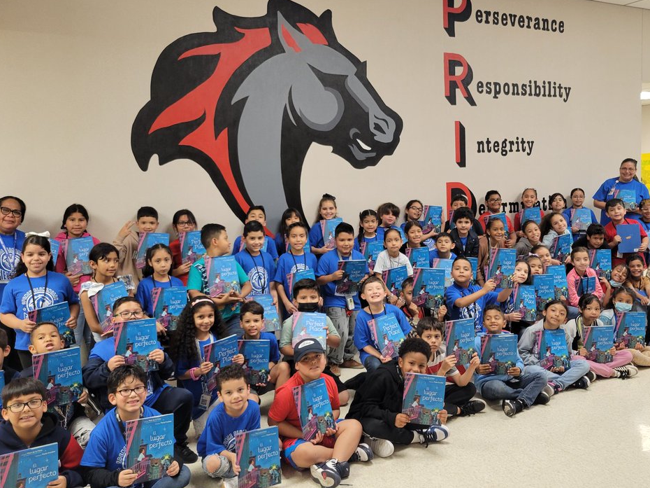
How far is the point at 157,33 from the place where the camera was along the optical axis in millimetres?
4996

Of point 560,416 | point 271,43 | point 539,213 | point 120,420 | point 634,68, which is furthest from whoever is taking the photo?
point 634,68

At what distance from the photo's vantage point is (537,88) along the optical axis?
711 centimetres

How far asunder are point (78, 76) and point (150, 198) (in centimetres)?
106

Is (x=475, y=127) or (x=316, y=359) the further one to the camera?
(x=475, y=127)

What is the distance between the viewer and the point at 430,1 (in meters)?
6.32

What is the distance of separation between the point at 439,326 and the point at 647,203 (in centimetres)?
390

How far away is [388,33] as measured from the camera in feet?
20.0

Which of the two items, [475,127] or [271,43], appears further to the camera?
[475,127]

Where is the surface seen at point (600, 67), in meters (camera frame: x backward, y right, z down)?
(-7.61, 3.47, -2.22)

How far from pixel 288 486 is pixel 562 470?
1.36 meters

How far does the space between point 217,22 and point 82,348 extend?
2873mm

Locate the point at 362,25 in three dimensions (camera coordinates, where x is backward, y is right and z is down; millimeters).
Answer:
(-5938, 365, -2120)

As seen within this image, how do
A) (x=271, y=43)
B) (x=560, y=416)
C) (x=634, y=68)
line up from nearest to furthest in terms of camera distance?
(x=560, y=416) → (x=271, y=43) → (x=634, y=68)

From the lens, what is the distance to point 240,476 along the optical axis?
9.18ft

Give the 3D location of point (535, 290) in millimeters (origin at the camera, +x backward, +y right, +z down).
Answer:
(-4541, 1577, 350)

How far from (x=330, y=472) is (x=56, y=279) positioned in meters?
2.06

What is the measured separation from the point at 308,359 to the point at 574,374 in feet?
6.87

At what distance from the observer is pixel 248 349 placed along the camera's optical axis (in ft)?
11.2

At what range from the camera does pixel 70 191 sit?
4.72 metres

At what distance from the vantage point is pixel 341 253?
197 inches

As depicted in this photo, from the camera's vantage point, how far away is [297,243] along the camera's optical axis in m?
4.86

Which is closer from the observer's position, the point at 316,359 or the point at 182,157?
the point at 316,359
